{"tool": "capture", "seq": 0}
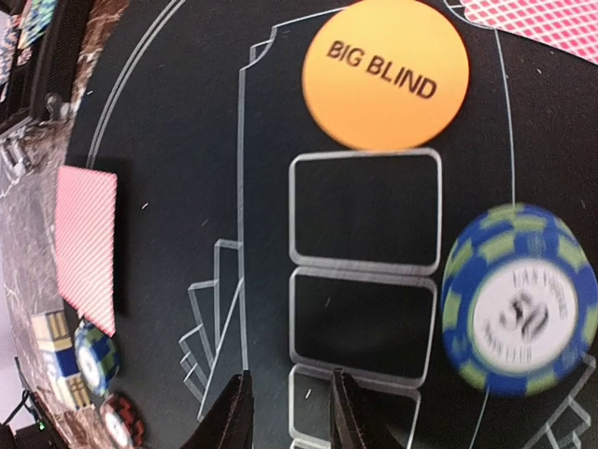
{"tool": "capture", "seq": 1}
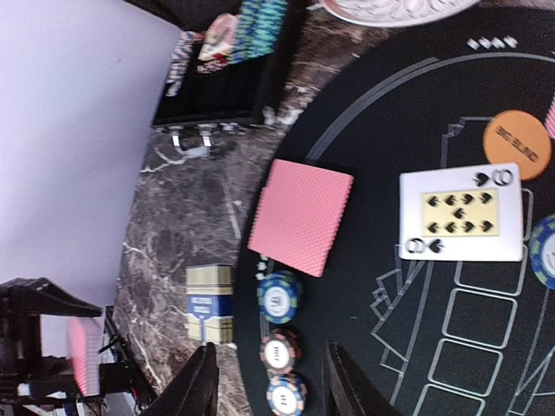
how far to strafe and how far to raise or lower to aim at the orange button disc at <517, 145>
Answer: Right by 6.4 inches, then up by 2.4 inches
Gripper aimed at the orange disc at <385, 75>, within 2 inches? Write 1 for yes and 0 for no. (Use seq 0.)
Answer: 0
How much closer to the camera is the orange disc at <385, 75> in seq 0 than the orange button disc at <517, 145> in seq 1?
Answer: 2.6 inches
